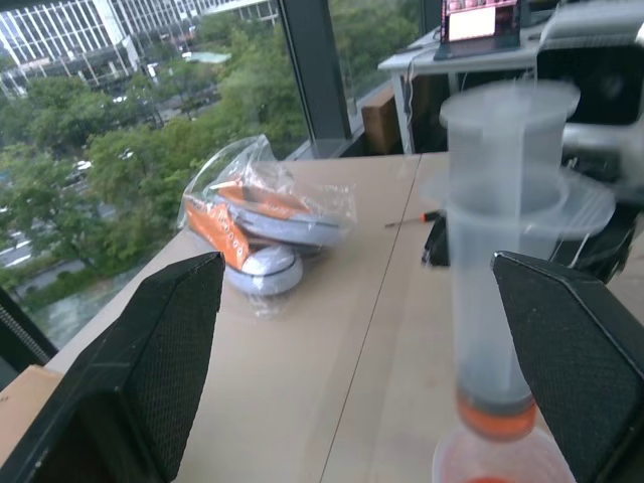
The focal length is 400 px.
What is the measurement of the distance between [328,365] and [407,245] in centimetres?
20.8

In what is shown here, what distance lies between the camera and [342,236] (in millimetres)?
522

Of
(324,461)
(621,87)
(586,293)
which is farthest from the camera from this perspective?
(324,461)

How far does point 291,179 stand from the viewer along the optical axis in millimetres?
566

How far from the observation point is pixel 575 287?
0.235 ft

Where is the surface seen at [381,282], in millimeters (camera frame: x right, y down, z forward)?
(76, 52, 485)

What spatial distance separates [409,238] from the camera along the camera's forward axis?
1.773 feet

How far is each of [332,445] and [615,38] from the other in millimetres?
323

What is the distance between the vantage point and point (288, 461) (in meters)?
0.33

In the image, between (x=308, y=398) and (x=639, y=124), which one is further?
(x=308, y=398)

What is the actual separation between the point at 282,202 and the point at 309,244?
0.07 m

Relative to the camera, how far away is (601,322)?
6.4 cm

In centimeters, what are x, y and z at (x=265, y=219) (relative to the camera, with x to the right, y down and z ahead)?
(-7.1, -2.6, 52.3)

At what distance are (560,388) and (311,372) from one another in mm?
343

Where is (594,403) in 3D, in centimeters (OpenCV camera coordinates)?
(4.6, 2.7, 6.5)

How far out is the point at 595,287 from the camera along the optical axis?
71 millimetres

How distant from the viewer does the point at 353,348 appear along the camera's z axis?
0.41 meters

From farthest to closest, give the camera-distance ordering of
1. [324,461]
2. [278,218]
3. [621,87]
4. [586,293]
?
1. [278,218]
2. [324,461]
3. [621,87]
4. [586,293]

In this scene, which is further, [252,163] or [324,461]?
[252,163]

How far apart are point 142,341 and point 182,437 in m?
0.02

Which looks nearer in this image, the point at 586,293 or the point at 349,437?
the point at 586,293

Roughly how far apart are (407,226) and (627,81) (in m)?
0.42

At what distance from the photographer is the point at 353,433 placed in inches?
13.21
